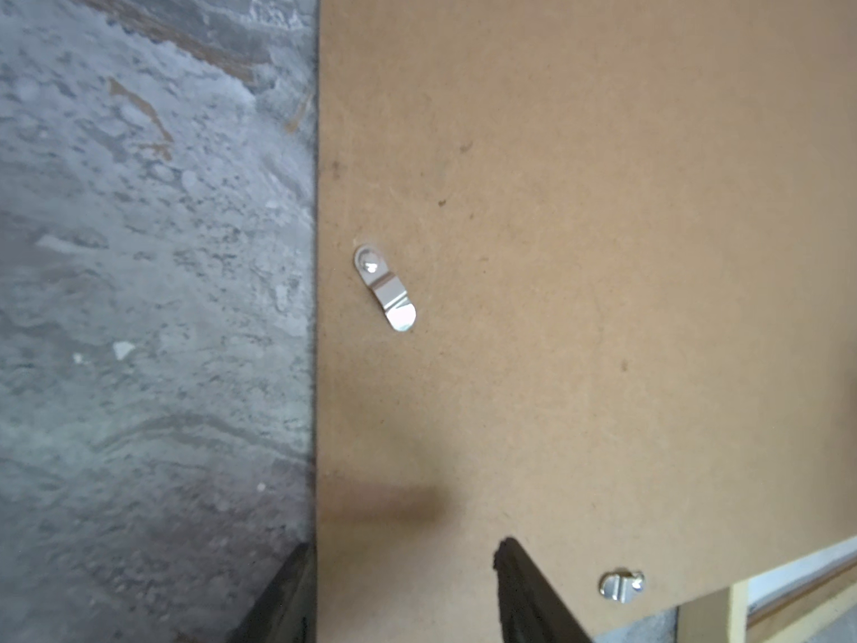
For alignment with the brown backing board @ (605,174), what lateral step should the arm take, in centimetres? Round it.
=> 7 centimetres right
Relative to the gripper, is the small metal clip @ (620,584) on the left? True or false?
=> False
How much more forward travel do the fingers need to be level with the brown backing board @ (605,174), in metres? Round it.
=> 0.07 metres
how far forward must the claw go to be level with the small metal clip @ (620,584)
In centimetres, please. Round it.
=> 2 centimetres
